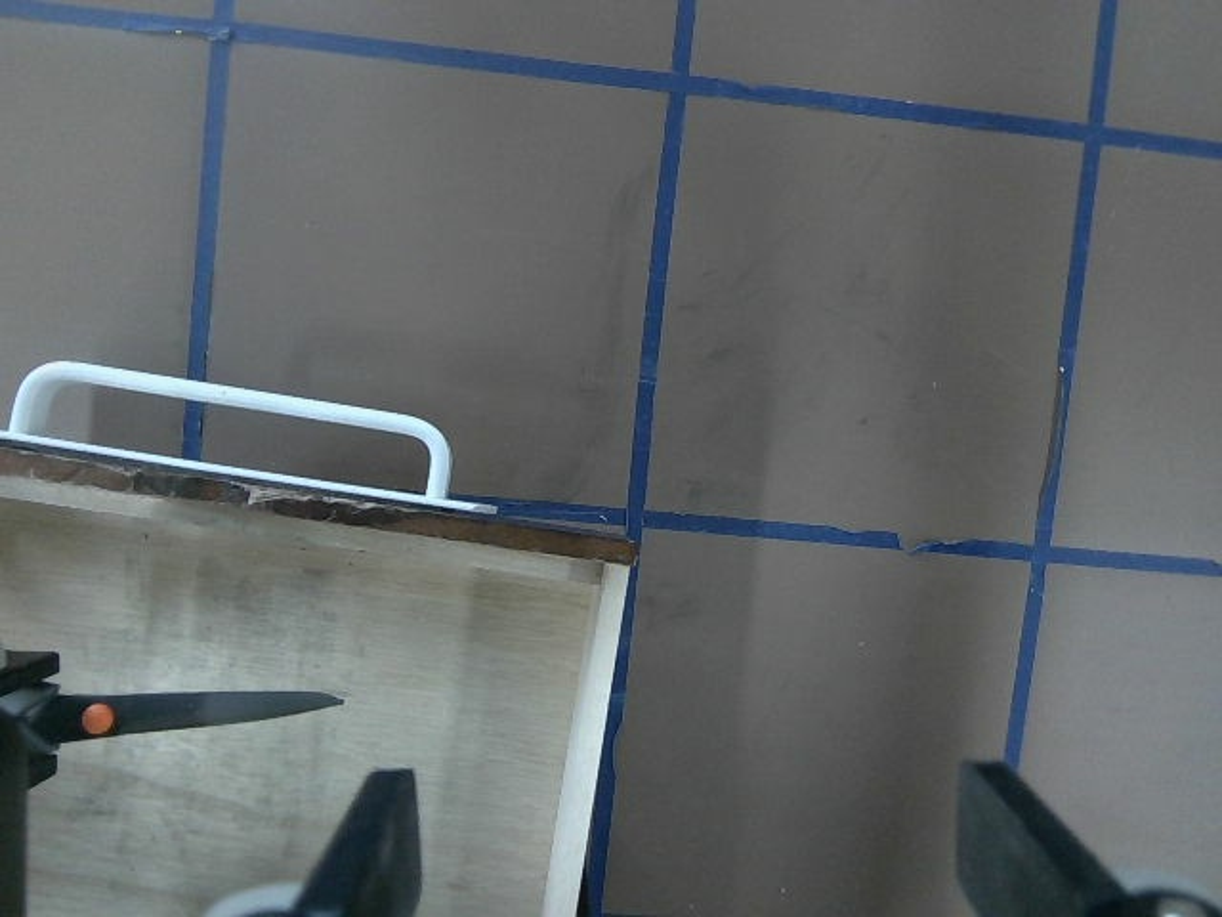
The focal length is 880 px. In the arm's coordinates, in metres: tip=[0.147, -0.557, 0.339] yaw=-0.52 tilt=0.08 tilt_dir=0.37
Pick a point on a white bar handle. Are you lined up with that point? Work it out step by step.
White bar handle: pixel (31, 405)
Spot straight below the gripper: (623, 600)
Gap right in the image ≈ -0.231 m
Gap up in the image ≈ 0.077 m
Image right, in the arm's axes = (cos(yaw), sin(yaw)) = (cos(-0.52), sin(-0.52)) = (0.868, -0.497)
Image up, in the arm's axes = (-sin(yaw), cos(yaw)) = (0.497, 0.868)
Move = gap right × image right + gap up × image up = -0.231 × (0.868, -0.497) + 0.077 × (0.497, 0.868) = (-0.162, 0.182) m
Target = tip + move = (0.147, -0.557) + (-0.162, 0.182) = (-0.015, -0.375) m
Length of the move = √((-0.162)² + 0.182²) = 0.244 m
Lined up (within 0.02 m)? 0.244 ≥ 0.02, so no
